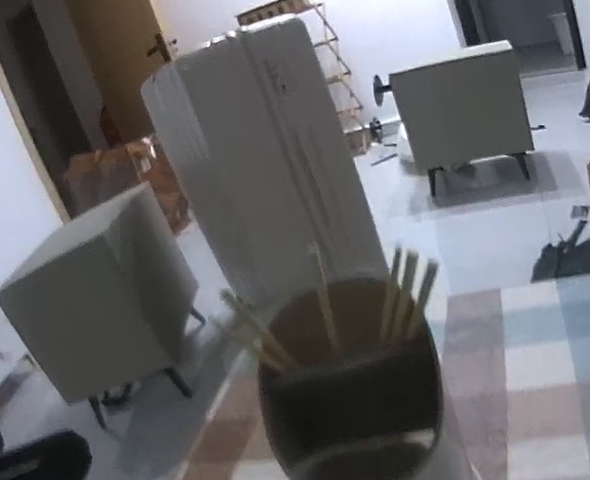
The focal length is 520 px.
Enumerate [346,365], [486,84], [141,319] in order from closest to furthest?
[346,365] < [141,319] < [486,84]

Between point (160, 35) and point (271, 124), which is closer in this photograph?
point (271, 124)

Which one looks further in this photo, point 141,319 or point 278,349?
point 141,319

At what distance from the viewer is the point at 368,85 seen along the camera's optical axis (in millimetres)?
2826

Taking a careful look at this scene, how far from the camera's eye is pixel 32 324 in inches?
45.05

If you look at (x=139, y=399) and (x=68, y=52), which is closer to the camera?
(x=139, y=399)

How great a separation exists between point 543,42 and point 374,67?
8.175ft

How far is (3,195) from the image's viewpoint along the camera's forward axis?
7.546 feet

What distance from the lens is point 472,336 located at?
1.646 ft

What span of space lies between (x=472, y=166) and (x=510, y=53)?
58.9cm

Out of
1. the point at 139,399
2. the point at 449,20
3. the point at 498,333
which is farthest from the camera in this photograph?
the point at 449,20

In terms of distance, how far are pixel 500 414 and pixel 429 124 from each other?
1455mm

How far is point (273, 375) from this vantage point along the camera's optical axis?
1.032 feet

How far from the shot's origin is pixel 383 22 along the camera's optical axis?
266.2 cm

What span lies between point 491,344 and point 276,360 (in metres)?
0.26

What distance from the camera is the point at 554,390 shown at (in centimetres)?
39.1

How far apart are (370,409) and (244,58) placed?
2.742ft

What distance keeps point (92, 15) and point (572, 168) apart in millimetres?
2797

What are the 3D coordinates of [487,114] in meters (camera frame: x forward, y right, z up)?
(1.630, 0.627, 0.444)

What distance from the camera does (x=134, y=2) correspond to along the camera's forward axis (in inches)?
101.25

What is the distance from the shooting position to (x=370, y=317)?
1.025 feet

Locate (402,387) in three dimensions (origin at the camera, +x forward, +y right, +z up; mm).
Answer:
(291, 63, -87)

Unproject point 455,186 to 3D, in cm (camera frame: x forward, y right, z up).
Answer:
(185.6, 58.8, 21.0)
